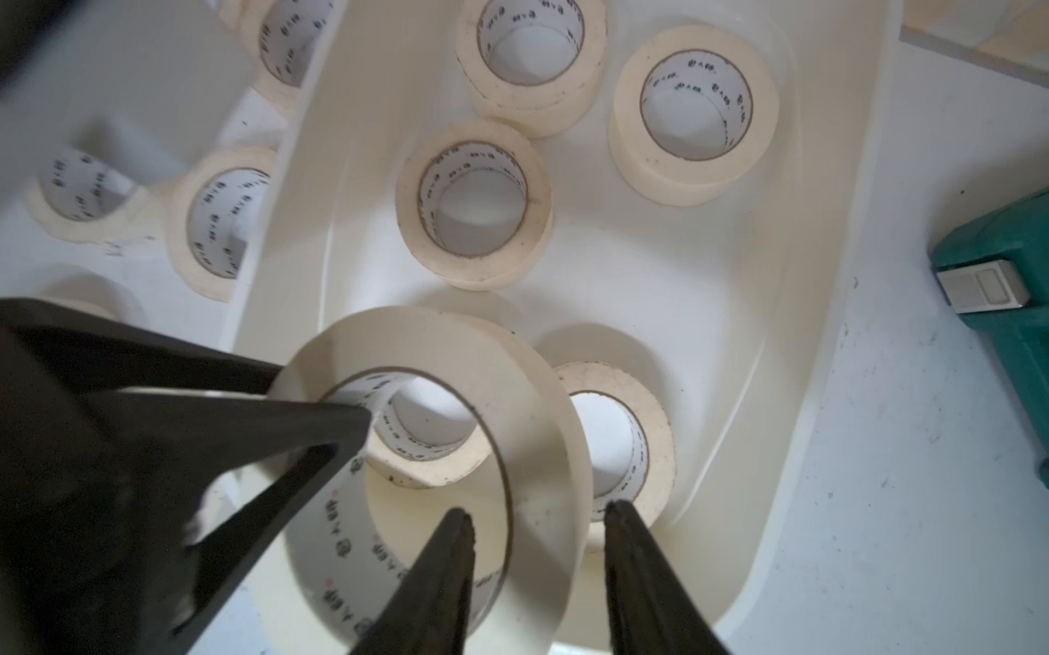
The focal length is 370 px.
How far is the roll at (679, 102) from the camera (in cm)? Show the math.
Actual size ≈ 11.7 cm
Edge pixels: (635, 53), (742, 174)
Apparent size = sqrt((742 - 635)^2 + (174 - 53)^2) = 162 px
Depth = focal length * actual size / apparent size = 370 * 11.7 / 162 = 26.7 cm
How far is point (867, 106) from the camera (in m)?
0.214
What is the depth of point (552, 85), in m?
0.277
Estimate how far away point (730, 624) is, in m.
0.191
